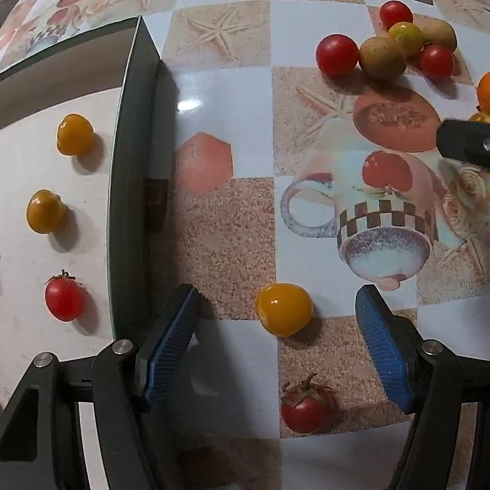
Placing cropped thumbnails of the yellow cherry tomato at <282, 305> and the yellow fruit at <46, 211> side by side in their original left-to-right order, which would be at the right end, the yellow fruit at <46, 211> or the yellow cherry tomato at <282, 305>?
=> The yellow cherry tomato.
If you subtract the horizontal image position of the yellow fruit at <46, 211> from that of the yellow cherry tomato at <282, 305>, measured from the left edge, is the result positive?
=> Yes.
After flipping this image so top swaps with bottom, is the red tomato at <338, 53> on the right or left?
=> Right.
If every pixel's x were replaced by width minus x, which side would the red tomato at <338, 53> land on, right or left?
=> Left.
